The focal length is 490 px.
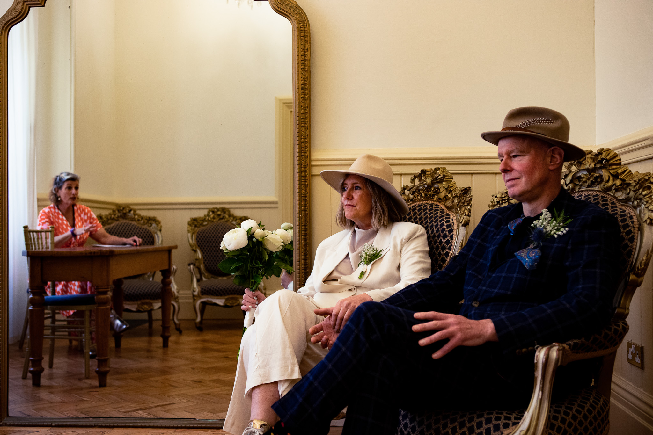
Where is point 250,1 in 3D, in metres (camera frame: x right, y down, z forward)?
(-0.46, -1.31, 2.96)

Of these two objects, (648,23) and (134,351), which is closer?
(648,23)

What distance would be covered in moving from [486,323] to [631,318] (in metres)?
1.19

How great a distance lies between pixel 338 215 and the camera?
2.42 meters

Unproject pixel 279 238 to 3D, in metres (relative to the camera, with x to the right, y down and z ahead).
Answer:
(-0.24, 0.10, 2.45)

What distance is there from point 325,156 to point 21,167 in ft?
6.48

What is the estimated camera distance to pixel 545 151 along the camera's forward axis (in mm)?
1701

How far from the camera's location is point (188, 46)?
3135 mm

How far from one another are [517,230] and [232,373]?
7.05ft

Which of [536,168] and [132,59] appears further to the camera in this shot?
[132,59]

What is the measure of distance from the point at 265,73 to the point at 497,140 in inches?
63.0

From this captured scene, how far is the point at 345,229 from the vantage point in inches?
95.1

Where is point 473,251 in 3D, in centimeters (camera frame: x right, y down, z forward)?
(56, 13, 187)

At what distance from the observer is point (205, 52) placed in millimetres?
3125

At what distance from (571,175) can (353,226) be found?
973 millimetres

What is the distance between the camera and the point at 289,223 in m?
2.74

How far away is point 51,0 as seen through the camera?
118 inches

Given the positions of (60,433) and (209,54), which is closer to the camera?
(60,433)

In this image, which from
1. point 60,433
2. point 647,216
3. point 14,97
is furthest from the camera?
point 14,97

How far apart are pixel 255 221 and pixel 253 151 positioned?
1.59ft

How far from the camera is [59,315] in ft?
11.0

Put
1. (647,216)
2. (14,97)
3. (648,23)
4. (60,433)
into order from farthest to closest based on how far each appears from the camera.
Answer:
(14,97), (60,433), (648,23), (647,216)

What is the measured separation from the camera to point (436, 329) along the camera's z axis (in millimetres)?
1412
